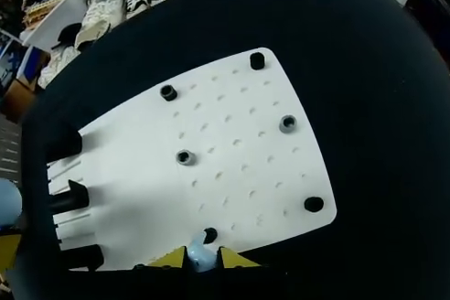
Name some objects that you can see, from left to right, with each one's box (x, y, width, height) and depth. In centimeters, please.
white plastic board: [48, 48, 289, 222]; 14.2 cm
white sneaker: [74, 18, 37, 32]; 45.2 cm

